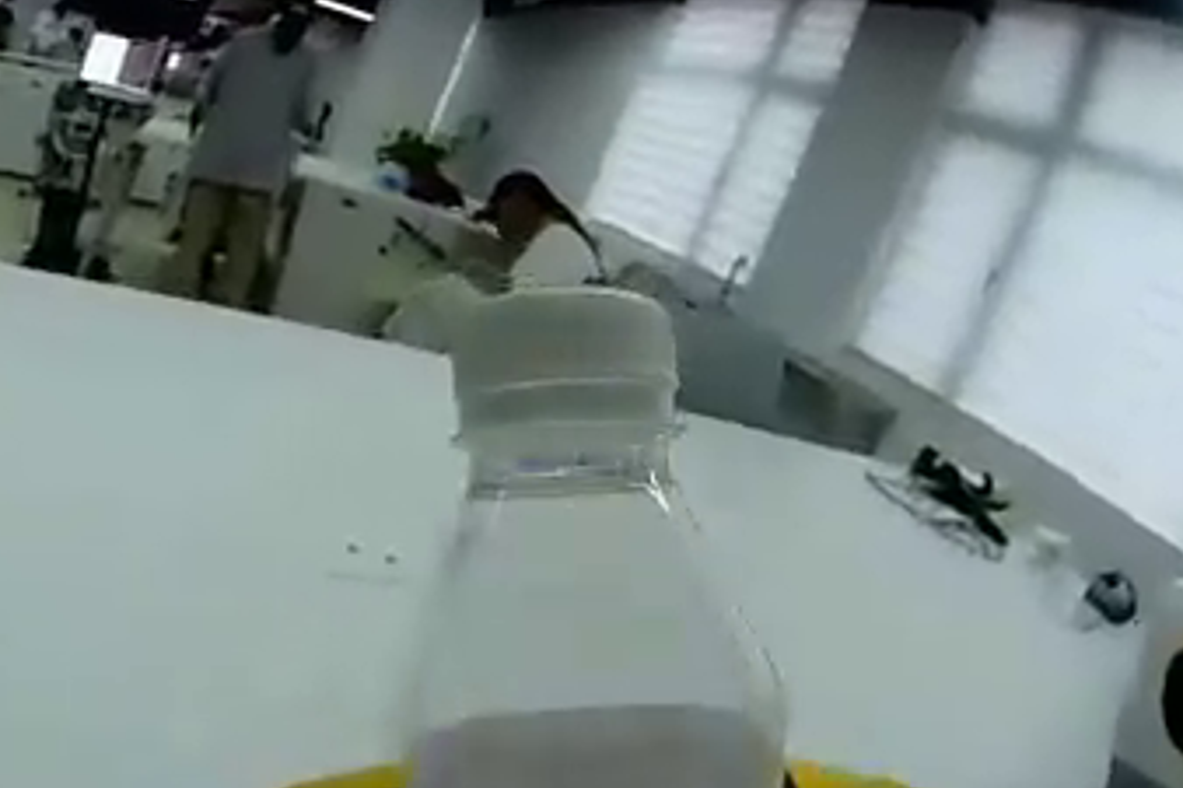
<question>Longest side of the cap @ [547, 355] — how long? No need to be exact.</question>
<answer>approximately 3 cm</answer>
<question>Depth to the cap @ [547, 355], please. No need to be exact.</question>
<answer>approximately 9 cm</answer>
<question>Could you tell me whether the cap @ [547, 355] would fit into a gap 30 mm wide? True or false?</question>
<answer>true</answer>
